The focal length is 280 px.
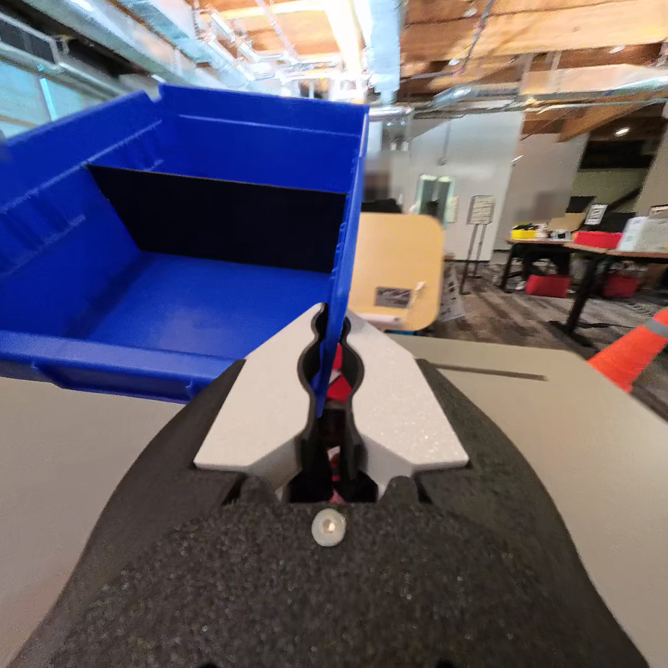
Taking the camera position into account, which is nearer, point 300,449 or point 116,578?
point 116,578

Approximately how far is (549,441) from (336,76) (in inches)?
209.77

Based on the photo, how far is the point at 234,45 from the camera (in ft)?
12.664

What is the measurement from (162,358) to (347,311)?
8.8 cm

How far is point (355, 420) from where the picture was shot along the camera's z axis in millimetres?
73

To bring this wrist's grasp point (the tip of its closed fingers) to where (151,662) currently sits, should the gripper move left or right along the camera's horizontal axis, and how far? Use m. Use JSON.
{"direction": "left", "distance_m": 0.023}

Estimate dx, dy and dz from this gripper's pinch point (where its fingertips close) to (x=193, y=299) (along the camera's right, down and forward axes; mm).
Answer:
(-115, -13, 79)

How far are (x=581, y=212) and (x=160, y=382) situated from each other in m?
4.929

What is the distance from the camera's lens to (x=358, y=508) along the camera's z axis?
0.172 ft

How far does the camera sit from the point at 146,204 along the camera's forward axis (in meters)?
0.225

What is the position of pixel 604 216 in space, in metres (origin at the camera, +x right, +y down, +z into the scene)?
(4.087, -1.767, 4.229)

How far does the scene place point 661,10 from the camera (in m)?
3.364

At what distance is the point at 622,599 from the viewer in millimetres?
250

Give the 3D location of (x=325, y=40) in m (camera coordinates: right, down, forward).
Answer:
(-0.132, -4.363, 4.167)

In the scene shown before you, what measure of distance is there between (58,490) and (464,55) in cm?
593.4

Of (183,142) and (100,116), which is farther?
(183,142)

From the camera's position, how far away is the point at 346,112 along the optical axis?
27.9 centimetres

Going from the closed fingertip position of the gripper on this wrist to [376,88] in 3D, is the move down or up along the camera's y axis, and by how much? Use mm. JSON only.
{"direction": "up", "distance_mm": 3428}

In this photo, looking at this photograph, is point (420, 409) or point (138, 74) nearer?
point (420, 409)

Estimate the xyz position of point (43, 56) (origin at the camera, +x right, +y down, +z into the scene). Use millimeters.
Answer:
(-3621, -3461, 3491)

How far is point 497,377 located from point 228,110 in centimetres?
63.7

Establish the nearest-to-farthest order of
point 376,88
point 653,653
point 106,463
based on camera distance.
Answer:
point 653,653 → point 106,463 → point 376,88

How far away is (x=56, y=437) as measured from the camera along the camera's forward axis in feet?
1.347

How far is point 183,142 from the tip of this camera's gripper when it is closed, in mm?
294

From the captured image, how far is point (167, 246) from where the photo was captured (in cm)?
25.4

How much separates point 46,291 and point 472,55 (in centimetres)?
589.8

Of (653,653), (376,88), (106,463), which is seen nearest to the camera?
(653,653)
